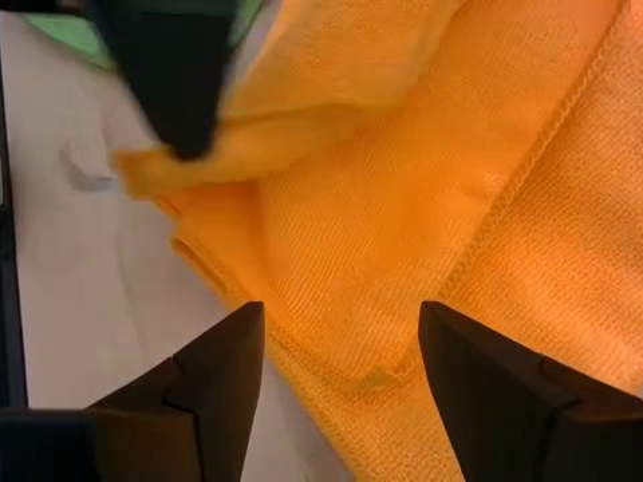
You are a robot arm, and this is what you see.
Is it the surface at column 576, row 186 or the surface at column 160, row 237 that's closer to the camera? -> the surface at column 576, row 186
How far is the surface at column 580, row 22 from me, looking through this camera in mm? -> 148 mm
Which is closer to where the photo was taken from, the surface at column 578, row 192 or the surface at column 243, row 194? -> the surface at column 578, row 192
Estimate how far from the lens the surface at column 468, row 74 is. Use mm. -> 165 mm
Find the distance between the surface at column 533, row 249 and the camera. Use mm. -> 170 mm
